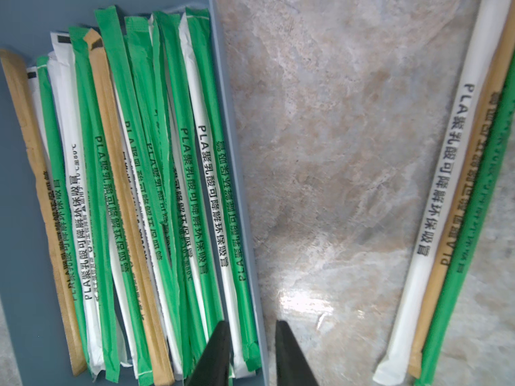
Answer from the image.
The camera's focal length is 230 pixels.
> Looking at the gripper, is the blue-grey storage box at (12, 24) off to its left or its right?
Left, no doubt.
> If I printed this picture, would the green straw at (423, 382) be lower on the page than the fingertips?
Yes.
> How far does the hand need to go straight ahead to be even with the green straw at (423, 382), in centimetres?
That'd be 2.0 cm.
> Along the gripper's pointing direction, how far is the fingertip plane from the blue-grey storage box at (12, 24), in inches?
4.8 in ahead.
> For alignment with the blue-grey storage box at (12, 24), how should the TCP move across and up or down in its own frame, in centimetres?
It's 16.7 cm to the left and 12.0 cm up in the gripper's frame.
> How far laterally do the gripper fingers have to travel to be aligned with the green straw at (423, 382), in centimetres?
10.2 cm to the right, roughly.
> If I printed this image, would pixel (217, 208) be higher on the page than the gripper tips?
Yes.
